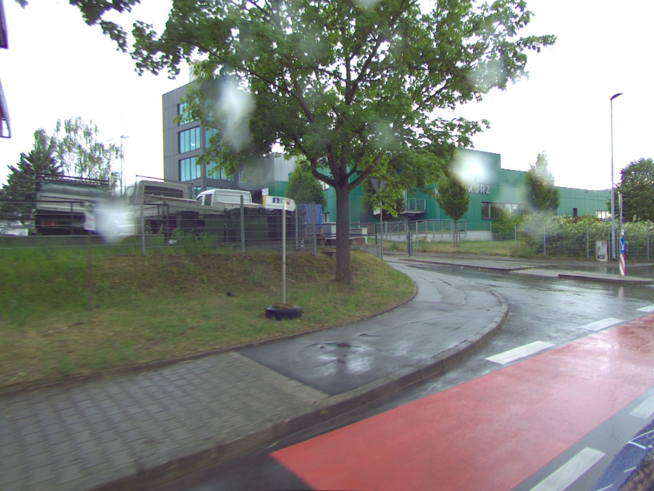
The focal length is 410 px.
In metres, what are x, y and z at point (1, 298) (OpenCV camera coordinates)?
(-4.90, 0.77, 5.98)

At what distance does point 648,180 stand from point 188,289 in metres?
35.4

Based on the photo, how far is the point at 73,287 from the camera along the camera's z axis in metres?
6.74

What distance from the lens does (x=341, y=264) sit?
10.3 m

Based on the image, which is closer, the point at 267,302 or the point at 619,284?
the point at 267,302

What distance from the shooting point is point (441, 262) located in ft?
66.5

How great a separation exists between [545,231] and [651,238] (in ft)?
21.8

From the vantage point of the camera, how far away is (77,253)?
827cm

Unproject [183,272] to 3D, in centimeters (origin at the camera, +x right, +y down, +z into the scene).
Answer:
(-303, 55, 848)

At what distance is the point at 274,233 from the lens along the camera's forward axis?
11.0 m

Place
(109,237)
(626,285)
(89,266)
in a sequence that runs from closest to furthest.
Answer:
(89,266) → (109,237) → (626,285)

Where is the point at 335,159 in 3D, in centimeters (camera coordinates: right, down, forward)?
(21, -205, 1003)

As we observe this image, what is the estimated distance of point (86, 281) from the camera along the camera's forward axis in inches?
268

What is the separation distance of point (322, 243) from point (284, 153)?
3232mm

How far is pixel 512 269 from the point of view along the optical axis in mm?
17536

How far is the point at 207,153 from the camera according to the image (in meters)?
9.25

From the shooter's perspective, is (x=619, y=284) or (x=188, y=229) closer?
(x=188, y=229)

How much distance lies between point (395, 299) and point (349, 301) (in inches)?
48.0

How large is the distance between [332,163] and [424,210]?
31.1 meters

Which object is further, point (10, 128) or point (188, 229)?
point (10, 128)

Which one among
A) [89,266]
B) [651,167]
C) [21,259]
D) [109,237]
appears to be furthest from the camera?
[651,167]

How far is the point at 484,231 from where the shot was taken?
37.3 meters

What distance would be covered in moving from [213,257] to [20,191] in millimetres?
3918
